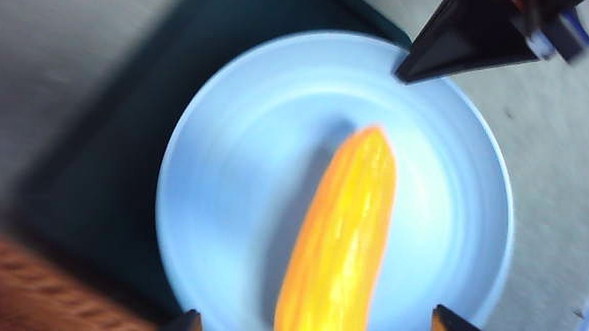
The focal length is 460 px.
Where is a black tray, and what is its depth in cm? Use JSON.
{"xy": [137, 116], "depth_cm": 30.9}
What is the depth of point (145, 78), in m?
0.317
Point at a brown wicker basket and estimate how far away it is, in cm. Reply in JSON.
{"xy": [46, 311], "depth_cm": 24.5}
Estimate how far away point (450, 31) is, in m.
0.240
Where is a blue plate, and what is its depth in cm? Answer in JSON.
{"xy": [230, 199], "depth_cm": 28.6}
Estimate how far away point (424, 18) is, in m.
0.372
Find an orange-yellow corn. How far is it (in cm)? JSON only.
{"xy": [336, 255], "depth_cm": 24.2}
